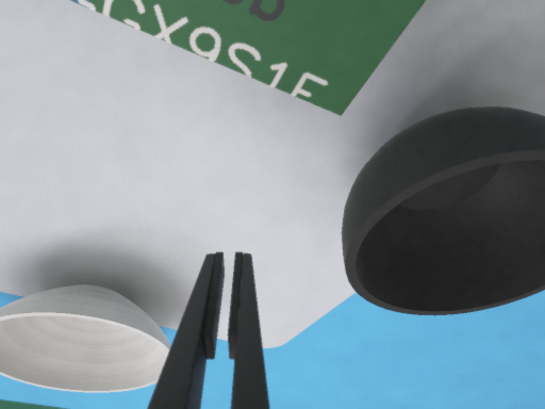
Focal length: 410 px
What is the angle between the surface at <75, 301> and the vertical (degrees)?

34 degrees

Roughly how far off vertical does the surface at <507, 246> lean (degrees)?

18 degrees

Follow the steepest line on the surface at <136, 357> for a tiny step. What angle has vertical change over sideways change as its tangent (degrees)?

48 degrees

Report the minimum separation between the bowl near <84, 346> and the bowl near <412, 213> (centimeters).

10.8 cm

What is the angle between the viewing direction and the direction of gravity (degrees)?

47 degrees

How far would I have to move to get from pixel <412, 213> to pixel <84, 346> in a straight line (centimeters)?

21.3 cm

